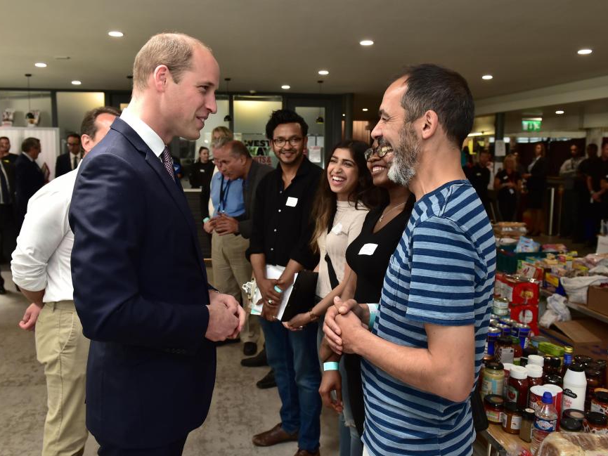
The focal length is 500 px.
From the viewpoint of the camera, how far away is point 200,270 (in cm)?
118

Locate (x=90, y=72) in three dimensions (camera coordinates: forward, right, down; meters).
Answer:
(8.58, -3.66, -2.66)

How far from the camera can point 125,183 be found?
1008 mm

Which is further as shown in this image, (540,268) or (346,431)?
(540,268)

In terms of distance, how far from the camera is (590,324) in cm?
313

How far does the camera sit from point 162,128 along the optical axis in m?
1.16

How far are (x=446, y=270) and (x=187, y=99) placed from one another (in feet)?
2.26

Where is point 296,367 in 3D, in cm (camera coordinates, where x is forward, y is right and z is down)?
(233, -4, 65)

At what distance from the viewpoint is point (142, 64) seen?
115 centimetres

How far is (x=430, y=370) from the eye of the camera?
942mm

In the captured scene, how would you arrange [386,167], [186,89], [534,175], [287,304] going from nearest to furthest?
[186,89], [386,167], [287,304], [534,175]

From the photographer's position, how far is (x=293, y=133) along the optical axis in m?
2.63

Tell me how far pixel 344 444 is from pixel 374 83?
337 inches

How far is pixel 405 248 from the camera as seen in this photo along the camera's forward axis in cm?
102

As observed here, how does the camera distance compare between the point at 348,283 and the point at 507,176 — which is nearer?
the point at 348,283

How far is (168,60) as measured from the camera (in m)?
1.12

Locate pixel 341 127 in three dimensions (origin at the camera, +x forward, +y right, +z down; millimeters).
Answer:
(11283, 843, -2271)

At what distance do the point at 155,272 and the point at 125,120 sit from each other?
36cm

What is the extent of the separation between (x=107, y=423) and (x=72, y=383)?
2.54 feet

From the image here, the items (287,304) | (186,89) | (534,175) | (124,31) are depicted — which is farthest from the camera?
(534,175)

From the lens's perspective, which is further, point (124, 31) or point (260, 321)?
point (124, 31)

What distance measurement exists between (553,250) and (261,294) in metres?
2.81

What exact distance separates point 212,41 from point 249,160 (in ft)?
11.4
